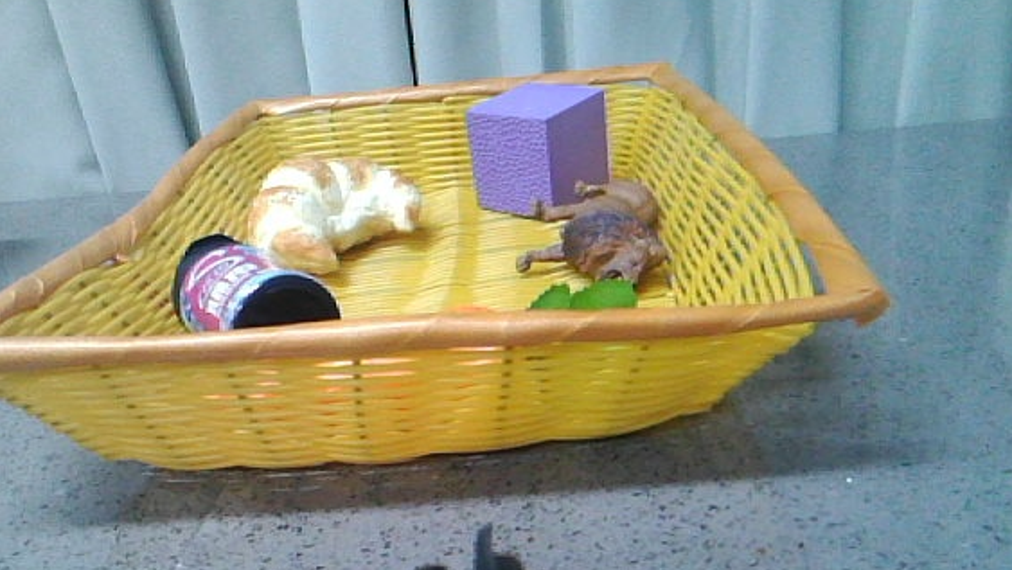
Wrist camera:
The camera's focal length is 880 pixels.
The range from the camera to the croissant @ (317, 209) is 48.1 cm.
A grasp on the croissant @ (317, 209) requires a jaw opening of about 9.2 cm.
